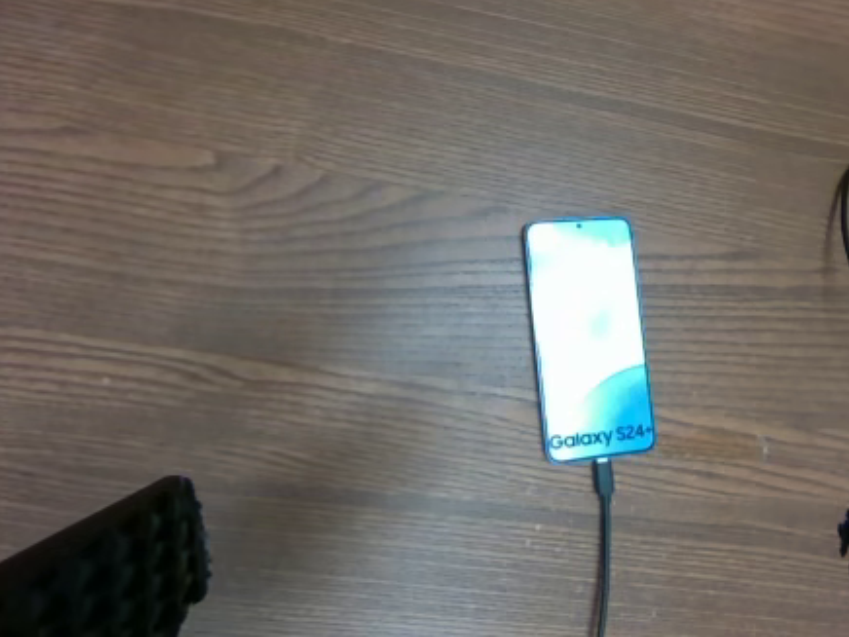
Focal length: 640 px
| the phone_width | 7.6 centimeters |
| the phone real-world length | 15.7 centimeters |
